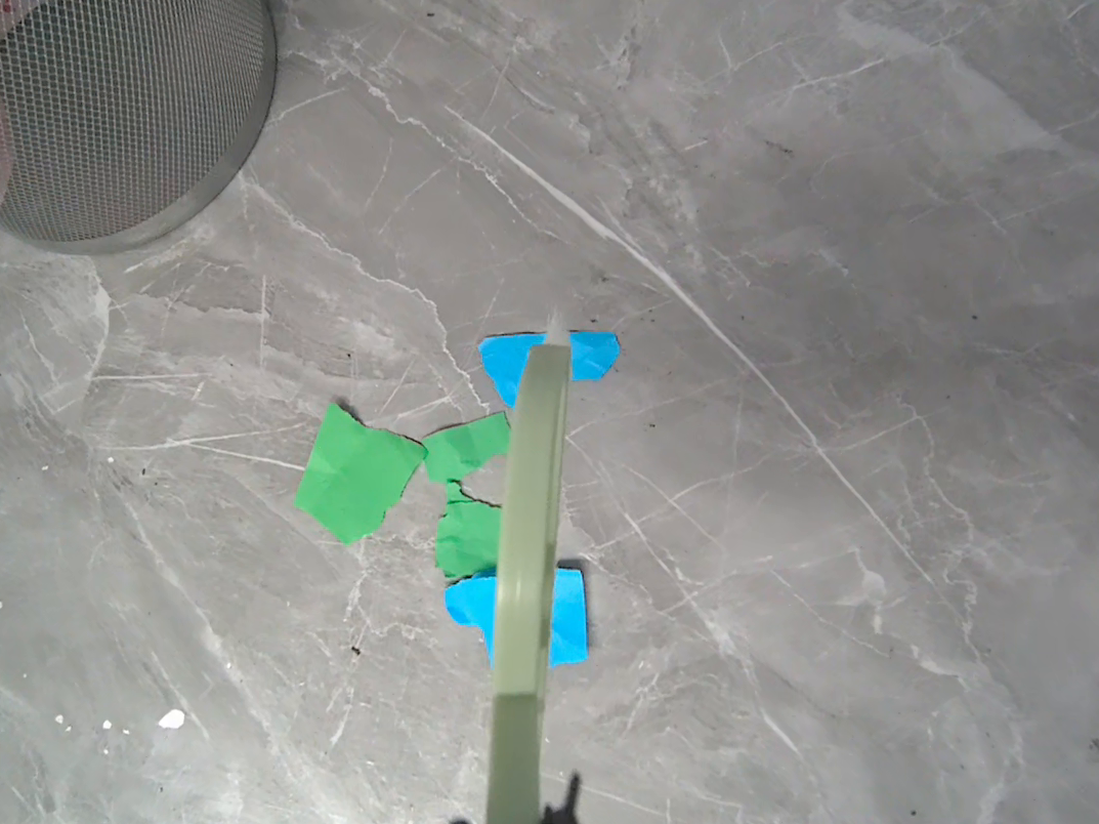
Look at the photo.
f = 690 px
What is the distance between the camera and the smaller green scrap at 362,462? Roughly 14.3 in
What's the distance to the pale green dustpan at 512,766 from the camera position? Roughly 4.0 in
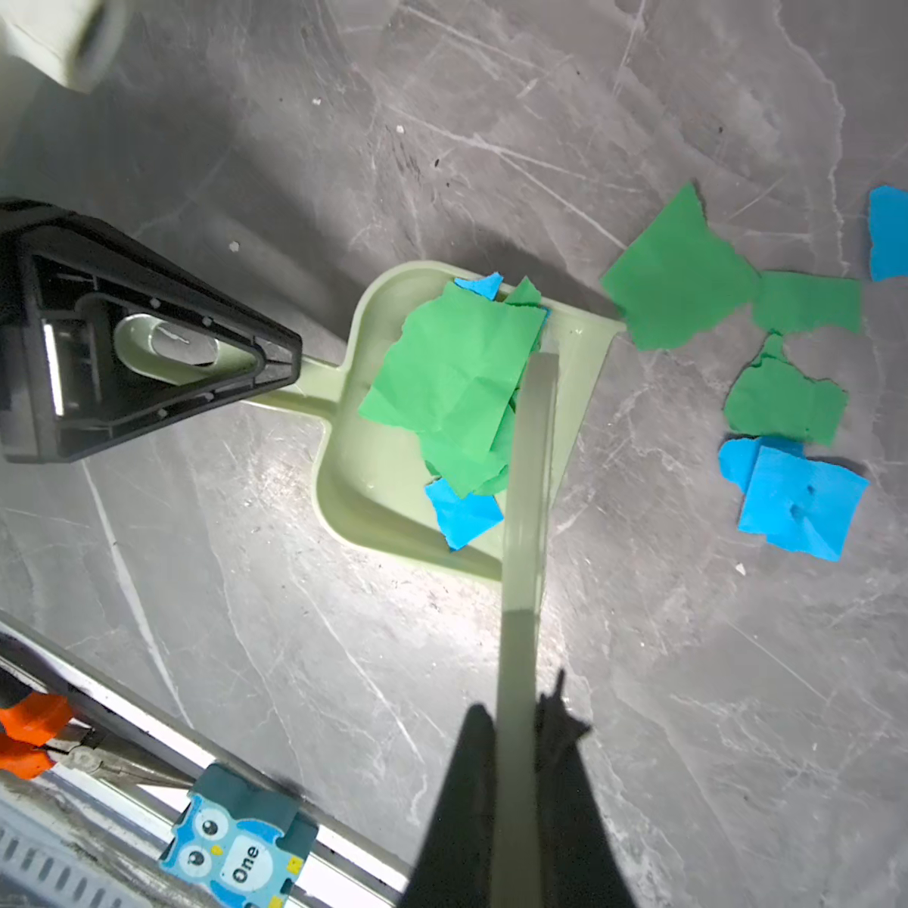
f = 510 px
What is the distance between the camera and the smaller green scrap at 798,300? Roughly 9.3 in
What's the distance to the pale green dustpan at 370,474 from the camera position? Roughly 9.5 in
